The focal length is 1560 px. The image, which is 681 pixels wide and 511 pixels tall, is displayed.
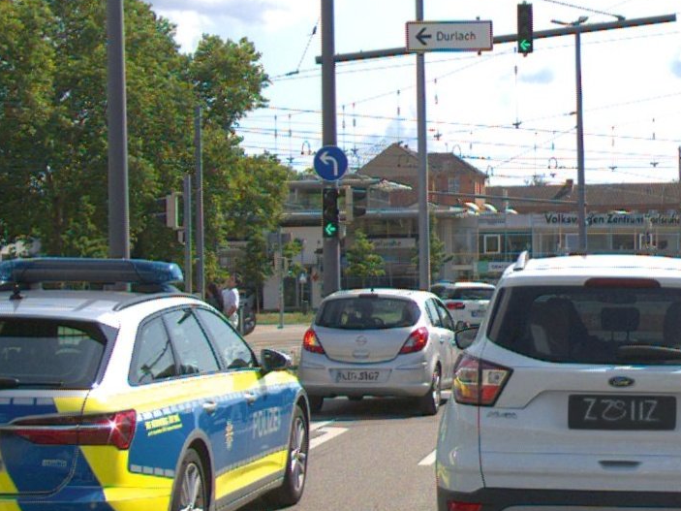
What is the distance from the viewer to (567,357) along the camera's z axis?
703 cm

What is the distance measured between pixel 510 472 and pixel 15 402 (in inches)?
88.1

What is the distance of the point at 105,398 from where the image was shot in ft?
24.7

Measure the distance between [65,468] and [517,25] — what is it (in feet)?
67.5

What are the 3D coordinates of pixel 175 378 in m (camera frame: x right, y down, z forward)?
(-0.81, 0.59, 8.03)

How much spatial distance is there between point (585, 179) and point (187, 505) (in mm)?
68439

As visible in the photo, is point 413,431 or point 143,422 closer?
point 143,422

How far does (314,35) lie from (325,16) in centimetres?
39

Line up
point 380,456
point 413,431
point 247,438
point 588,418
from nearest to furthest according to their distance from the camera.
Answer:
point 588,418 → point 247,438 → point 380,456 → point 413,431

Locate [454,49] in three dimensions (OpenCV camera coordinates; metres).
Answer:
(1.98, -3.40, 27.22)

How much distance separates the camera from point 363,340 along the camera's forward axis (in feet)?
61.1

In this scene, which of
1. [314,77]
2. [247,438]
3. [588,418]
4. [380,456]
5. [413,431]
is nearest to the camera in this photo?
[588,418]

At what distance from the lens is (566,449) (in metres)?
6.93

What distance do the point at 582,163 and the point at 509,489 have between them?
69.0 metres

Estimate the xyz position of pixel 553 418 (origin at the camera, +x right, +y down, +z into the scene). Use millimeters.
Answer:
(951, 698, 6970)

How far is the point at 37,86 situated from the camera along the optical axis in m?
80.6

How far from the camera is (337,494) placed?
11662 millimetres

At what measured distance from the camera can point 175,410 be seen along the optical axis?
8.11 m

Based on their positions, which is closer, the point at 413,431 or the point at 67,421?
the point at 67,421

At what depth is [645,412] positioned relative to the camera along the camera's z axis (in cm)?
686

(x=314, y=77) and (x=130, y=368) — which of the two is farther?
(x=314, y=77)

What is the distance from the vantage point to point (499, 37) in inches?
1071

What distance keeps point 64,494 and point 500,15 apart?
2069 cm
